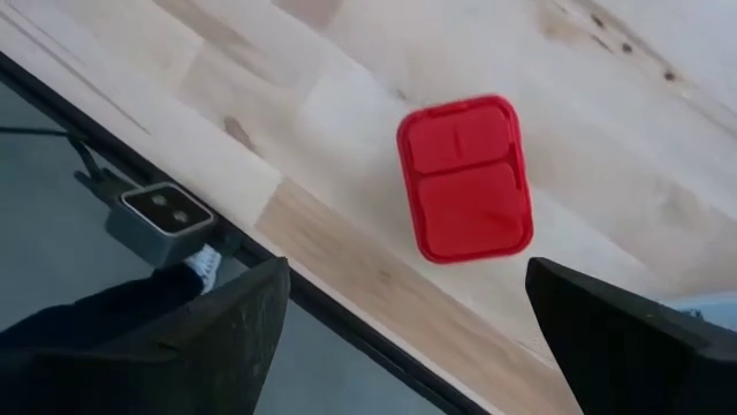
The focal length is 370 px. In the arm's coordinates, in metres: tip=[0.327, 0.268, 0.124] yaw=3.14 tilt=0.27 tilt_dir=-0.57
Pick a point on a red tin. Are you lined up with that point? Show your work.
Red tin: at (463, 179)
Going straight down, the gripper lands at: (428, 229)
Gap right in the picture ~ 0.013 m
Gap up in the picture ~ 0.021 m
Picture right, in the arm's axes = (cos(yaw), sin(yaw)) = (cos(3.14), sin(3.14)) = (-1.000, 0.002)
Picture up, in the arm's axes = (-sin(yaw), cos(yaw)) = (-0.002, -1.000)
Move = gap right * picture right + gap up * picture up = 0.013 * (-1.000, 0.002) + 0.021 * (-0.002, -1.000) = (-0.013, -0.021) m
Goal = tip + move = (0.327, 0.268) + (-0.013, -0.021) = (0.314, 0.247) m
Length of the move = sqrt((-0.013)**2 + (-0.021)**2) = 0.025 m
Lined up (within 0.02 m)? 0.025 >= 0.02, so no
